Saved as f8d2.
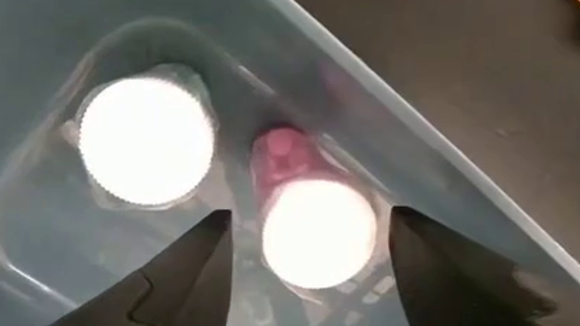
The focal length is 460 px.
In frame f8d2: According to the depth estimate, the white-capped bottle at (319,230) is 10.9 cm from the camera.
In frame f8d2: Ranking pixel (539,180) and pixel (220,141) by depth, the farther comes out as pixel (539,180).
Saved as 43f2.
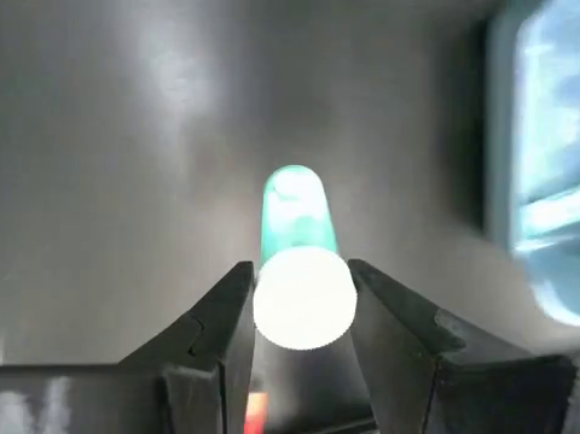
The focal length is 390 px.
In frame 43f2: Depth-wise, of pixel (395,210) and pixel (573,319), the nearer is pixel (573,319).
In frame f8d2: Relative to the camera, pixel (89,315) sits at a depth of 6.0 cm.
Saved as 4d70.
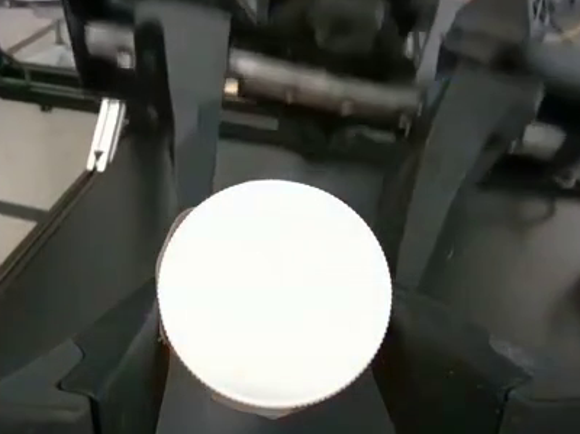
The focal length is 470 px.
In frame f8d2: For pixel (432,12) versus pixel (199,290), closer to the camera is pixel (199,290).
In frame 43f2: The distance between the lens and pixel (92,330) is 28.8 cm.
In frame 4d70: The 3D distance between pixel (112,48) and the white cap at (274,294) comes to 12.1 cm.
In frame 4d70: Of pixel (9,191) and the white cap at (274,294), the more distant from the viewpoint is pixel (9,191).
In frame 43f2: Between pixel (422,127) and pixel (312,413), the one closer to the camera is pixel (422,127).
